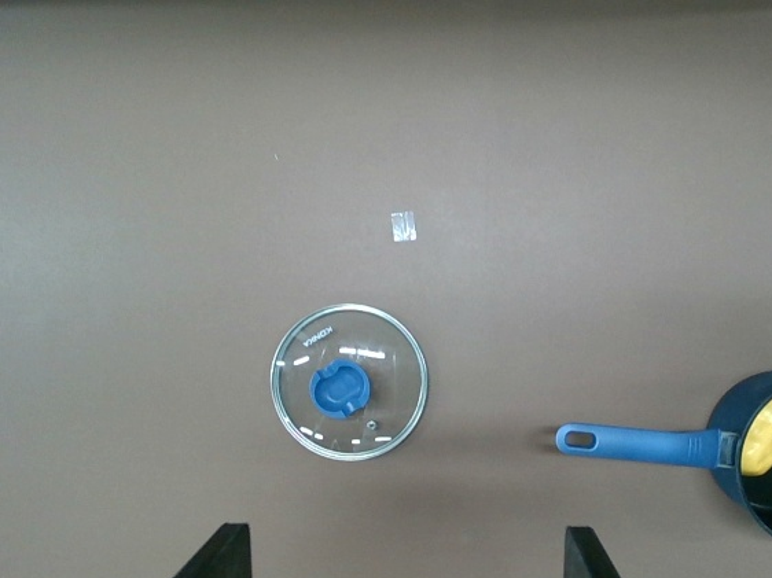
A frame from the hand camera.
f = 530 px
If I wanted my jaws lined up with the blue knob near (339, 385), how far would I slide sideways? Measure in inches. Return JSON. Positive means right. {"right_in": -3.9}
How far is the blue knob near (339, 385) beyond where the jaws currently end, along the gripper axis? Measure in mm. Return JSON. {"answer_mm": 392}
